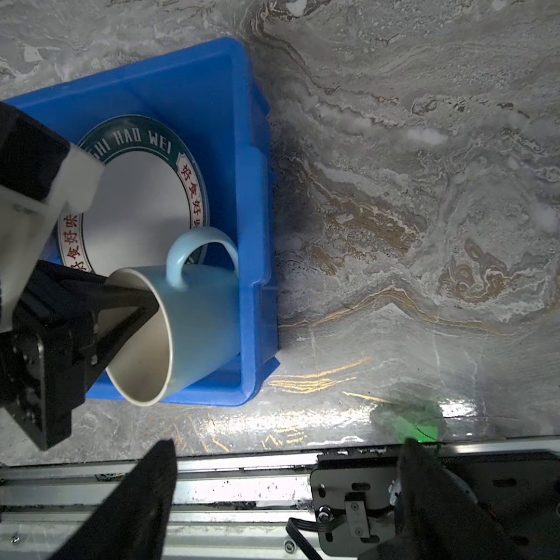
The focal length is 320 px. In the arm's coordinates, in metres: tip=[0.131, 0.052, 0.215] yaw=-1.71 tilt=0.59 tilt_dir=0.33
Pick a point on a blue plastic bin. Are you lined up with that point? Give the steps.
Blue plastic bin: pixel (251, 193)
Where the gripper would land: (351, 345)
Offset right in the image ≈ -0.058 m
Offset up in the image ≈ 0.110 m
Image right, in the arm's axes = (cos(yaw), sin(yaw)) = (cos(-1.71), sin(-1.71)) = (-0.139, -0.990)
Image up, in the arm's axes = (-sin(yaw), cos(yaw)) = (0.990, -0.139)
Move = offset right · image right + offset up · image up = -0.058 · (-0.139, -0.990) + 0.110 · (0.990, -0.139) = (0.117, 0.042) m
Goal = tip + move = (0.131, 0.052) + (0.117, 0.042) = (0.248, 0.094) m
Distance to move = √(0.117² + 0.042²) = 0.124 m
Lined up (within 0.02 m)? 0.124 ≥ 0.02, so no
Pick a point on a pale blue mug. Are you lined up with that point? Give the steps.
Pale blue mug: pixel (191, 313)
Where the gripper would land: (351, 345)
Offset right in the image ≈ -0.089 m
Offset up in the image ≈ 0.033 m
Image right, in the arm's axes = (cos(yaw), sin(yaw)) = (cos(-1.71), sin(-1.71)) = (-0.139, -0.990)
Image up, in the arm's axes = (-sin(yaw), cos(yaw)) = (0.990, -0.139)
Move = offset right · image right + offset up · image up = -0.089 · (-0.139, -0.990) + 0.033 · (0.990, -0.139) = (0.045, 0.084) m
Goal = tip + move = (0.131, 0.052) + (0.045, 0.084) = (0.176, 0.136) m
Distance to move = √(0.045² + 0.084²) = 0.095 m
Lined up (within 0.02 m)? 0.095 ≥ 0.02, so no
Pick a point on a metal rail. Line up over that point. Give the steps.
Metal rail: pixel (245, 489)
Where the gripper would land: (351, 345)
Offset right in the image ≈ -0.105 m
Offset up in the image ≈ -0.136 m
Image right, in the arm's axes = (cos(yaw), sin(yaw)) = (cos(-1.71), sin(-1.71)) = (-0.139, -0.990)
Image up, in the arm's axes = (-sin(yaw), cos(yaw)) = (0.990, -0.139)
Move = offset right · image right + offset up · image up = -0.105 · (-0.139, -0.990) + (-0.136) · (0.990, -0.139) = (-0.120, 0.123) m
Goal = tip + move = (0.131, 0.052) + (-0.120, 0.123) = (0.011, 0.175) m
Distance to move = √((-0.120)² + 0.123²) = 0.172 m
Lined up before moving (within 0.02 m)? 0.172 ≥ 0.02, so no
